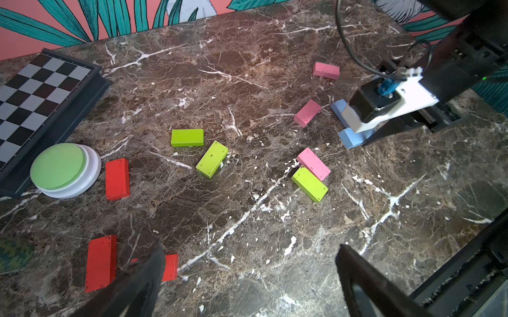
From the image, estimate how long the red block @ (117, 167) really is. Tell me briefly. -> Somewhere around 6.2 centimetres.
